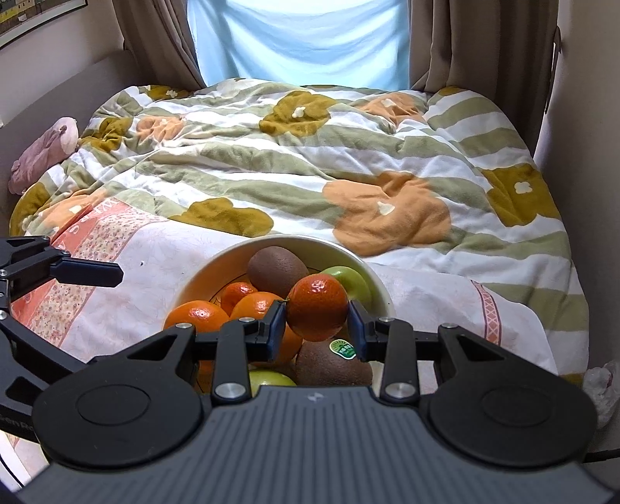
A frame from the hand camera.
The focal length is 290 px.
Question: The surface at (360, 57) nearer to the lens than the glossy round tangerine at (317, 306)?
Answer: no

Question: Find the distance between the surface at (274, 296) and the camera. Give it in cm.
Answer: Around 20.9 centimetres.

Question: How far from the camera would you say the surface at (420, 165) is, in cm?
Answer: That's 66.1 centimetres.

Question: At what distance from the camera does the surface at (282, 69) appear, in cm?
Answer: Close to 130.4 centimetres.

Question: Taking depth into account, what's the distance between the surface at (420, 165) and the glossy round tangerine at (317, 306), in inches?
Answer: ~24.6 inches

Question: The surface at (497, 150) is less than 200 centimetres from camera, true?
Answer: yes

